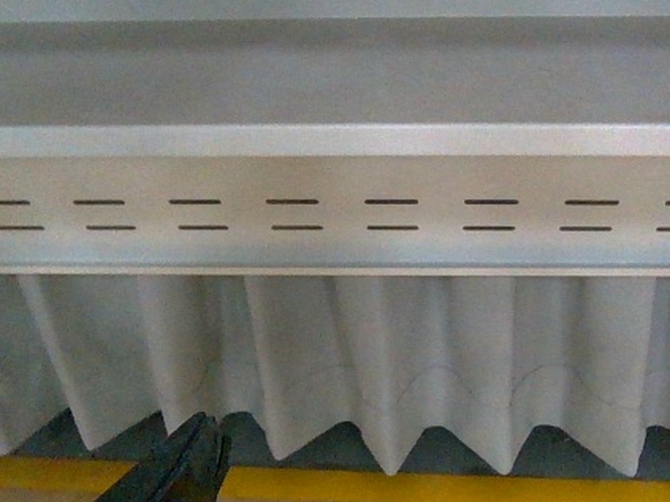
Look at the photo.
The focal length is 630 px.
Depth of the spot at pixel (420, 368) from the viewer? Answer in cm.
78.1 centimetres

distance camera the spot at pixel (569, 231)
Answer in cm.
62.5 centimetres

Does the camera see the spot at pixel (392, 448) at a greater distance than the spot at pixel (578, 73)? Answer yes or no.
yes

